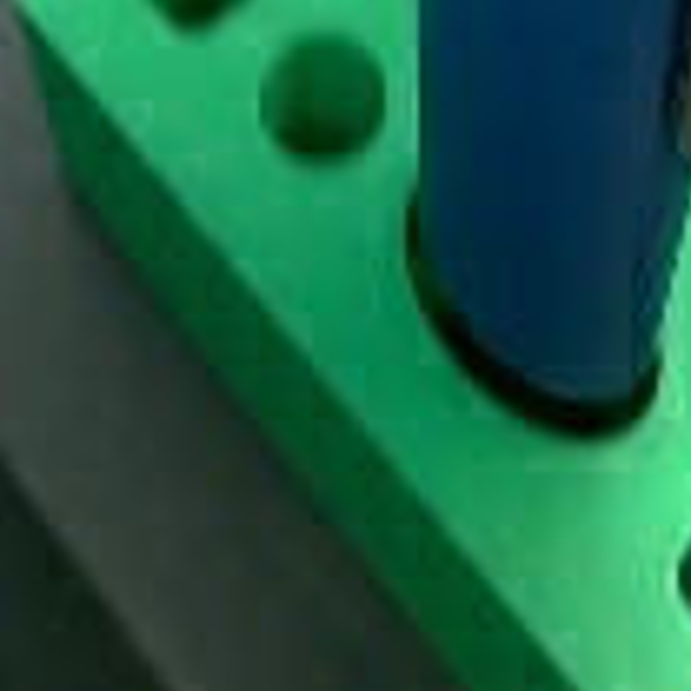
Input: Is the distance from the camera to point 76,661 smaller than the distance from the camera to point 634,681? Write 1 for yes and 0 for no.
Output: 0
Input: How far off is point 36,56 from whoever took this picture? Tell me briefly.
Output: Close to 0.235 metres.
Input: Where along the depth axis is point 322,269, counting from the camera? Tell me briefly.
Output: About 0.200 metres.
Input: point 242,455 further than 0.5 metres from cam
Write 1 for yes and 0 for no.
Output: 0
